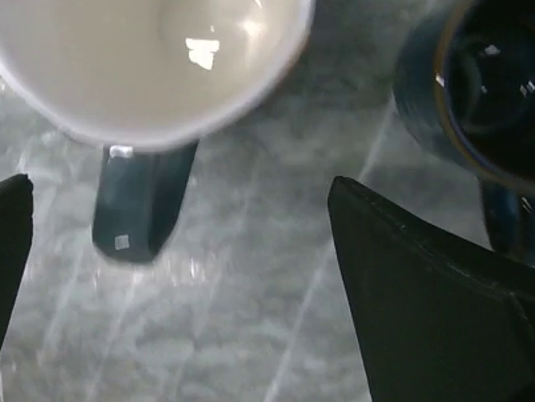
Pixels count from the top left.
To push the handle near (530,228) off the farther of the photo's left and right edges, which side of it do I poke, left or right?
right

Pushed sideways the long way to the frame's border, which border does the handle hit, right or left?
left

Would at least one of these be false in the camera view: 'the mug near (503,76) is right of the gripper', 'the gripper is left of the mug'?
no

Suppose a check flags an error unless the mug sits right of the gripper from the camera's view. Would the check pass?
yes

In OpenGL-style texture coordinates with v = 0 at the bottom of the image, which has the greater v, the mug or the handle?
the mug

